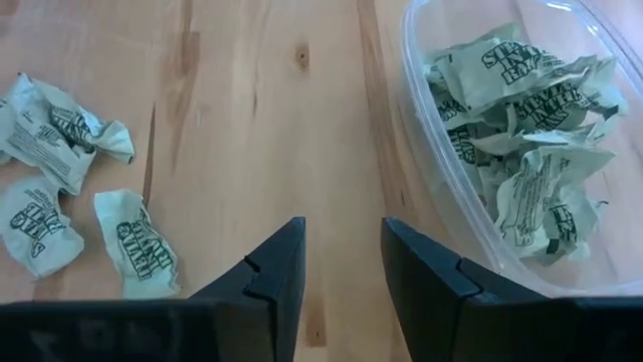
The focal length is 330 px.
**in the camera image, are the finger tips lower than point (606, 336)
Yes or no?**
No.

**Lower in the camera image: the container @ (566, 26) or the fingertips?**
The fingertips.

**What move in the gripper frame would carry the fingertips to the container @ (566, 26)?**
148 mm to the right / 75 mm up / 133 mm forward.

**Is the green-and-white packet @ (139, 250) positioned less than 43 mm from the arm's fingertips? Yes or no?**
No.

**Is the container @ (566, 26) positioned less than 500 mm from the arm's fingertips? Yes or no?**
Yes.

